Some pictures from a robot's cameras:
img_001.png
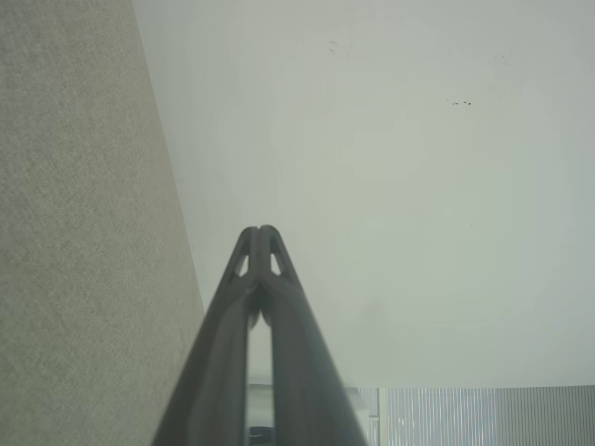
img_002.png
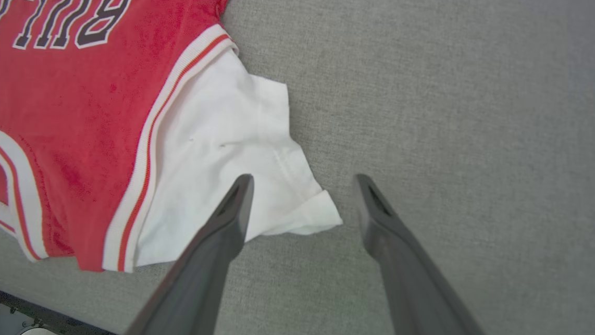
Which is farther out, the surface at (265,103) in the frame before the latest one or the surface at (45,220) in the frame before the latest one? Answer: surface at (265,103) in the frame before the latest one
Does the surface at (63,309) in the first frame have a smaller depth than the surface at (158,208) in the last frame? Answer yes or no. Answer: no
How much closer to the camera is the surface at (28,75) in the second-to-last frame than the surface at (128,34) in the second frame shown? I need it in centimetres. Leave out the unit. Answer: 2.8
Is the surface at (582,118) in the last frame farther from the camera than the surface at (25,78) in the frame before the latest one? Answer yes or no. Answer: yes
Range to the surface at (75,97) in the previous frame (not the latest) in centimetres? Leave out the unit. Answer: 18.4
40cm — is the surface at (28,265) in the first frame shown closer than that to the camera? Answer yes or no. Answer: yes
